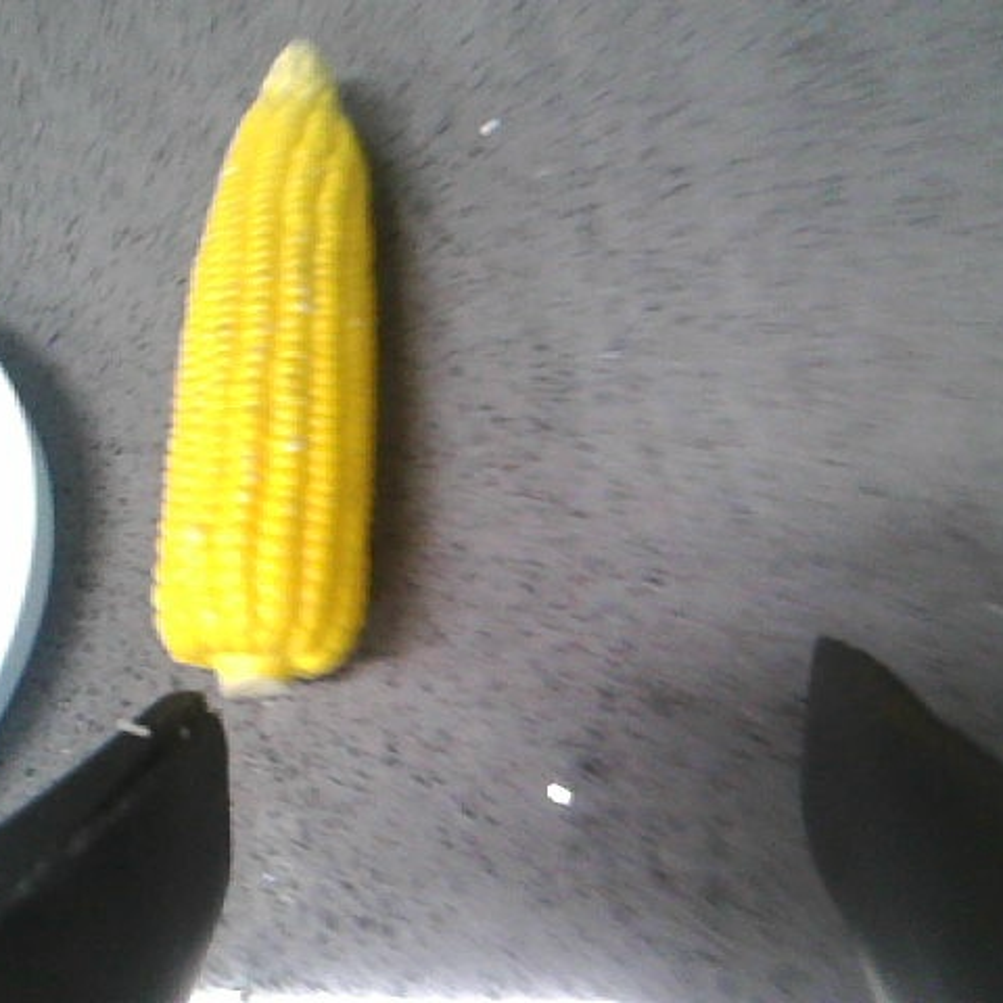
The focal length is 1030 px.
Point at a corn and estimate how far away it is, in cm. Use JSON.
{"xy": [272, 400], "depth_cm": 24.0}
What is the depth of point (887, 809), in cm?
9.6
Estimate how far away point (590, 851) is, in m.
0.234
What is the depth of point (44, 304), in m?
0.325
